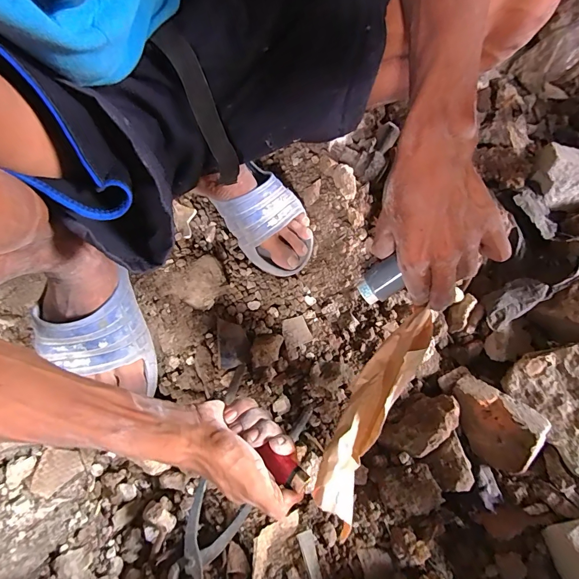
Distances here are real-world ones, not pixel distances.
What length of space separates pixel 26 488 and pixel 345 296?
43.6 cm

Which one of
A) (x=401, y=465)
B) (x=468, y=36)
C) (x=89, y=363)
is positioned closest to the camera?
(x=468, y=36)

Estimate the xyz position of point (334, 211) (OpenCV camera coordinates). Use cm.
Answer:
(6.7, -11.7, 54.4)

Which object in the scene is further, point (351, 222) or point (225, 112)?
point (351, 222)

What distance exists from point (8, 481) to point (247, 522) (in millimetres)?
259

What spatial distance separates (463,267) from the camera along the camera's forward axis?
0.320 m

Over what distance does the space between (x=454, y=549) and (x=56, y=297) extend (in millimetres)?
551

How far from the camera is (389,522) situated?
0.423m

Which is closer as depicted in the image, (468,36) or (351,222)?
(468,36)

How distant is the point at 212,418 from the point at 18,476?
24.4 cm

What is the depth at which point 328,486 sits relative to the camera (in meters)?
0.320

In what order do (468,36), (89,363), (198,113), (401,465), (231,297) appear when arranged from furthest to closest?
1. (231,297)
2. (401,465)
3. (89,363)
4. (198,113)
5. (468,36)

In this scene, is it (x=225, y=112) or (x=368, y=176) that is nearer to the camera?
(x=225, y=112)

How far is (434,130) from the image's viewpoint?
26.2 cm

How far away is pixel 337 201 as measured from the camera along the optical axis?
543 millimetres

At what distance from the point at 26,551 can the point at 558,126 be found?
925mm

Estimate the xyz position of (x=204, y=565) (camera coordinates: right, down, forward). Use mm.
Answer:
(-92, 299, 395)

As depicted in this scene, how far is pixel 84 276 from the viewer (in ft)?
1.233

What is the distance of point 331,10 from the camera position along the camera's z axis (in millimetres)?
313

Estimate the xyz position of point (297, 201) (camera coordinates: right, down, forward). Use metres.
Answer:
(0.012, -0.129, 0.537)

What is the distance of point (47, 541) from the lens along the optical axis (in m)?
0.392

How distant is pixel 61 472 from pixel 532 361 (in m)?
0.577

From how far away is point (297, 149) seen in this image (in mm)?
628
